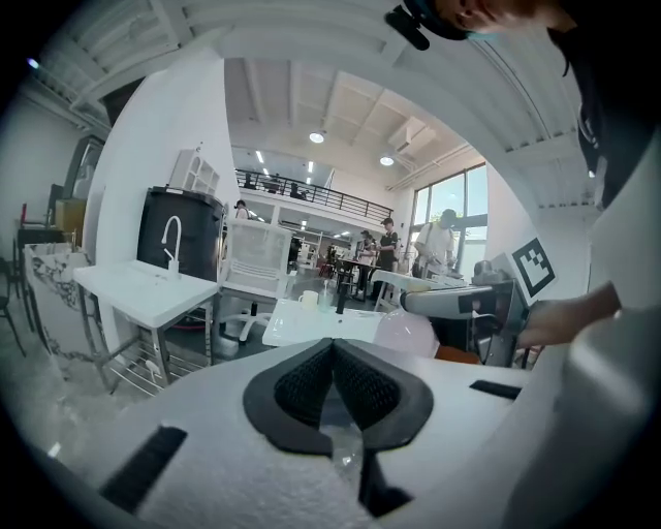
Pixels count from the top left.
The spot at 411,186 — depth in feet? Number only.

19.6

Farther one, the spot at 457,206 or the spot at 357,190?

spot at 357,190

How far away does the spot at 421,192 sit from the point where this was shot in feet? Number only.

18.8

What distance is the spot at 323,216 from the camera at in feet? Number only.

20.7

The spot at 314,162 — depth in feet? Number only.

18.8

